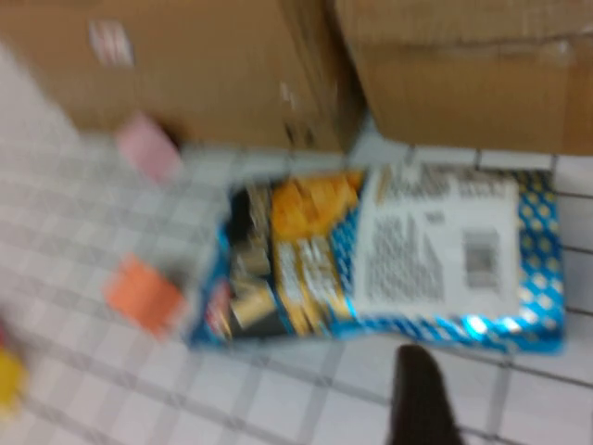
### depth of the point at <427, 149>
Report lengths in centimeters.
~41.6 cm

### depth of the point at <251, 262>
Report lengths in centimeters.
~38.3 cm

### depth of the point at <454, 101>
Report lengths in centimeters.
~36.3 cm

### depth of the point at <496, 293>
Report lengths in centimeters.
~29.7 cm

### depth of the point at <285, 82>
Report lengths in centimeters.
~37.7 cm

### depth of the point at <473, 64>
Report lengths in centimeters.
~33.1 cm

